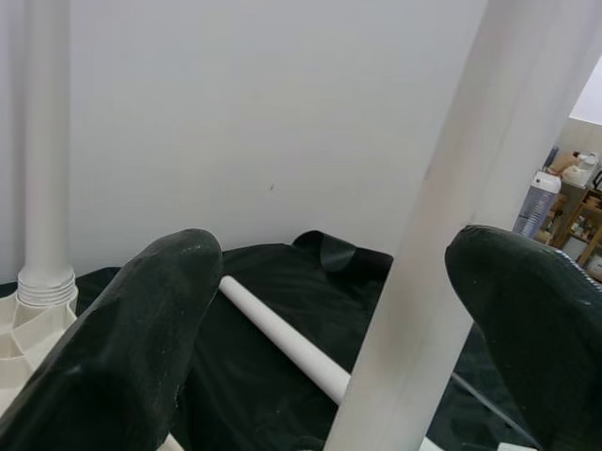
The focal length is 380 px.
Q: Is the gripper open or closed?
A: The gripper is open.
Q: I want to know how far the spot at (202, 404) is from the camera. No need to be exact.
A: 0.38 meters.
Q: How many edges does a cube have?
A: Twelve edges
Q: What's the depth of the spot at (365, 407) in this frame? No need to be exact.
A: 0.14 meters.
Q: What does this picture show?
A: Two dark gripper fingers are in front of white tubes, with black sheeting and a plain pale wall behind them and some cluttered shelves at the right edge.
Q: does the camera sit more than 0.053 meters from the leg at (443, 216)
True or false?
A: True.
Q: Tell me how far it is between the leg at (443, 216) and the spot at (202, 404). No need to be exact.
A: 0.35 meters.
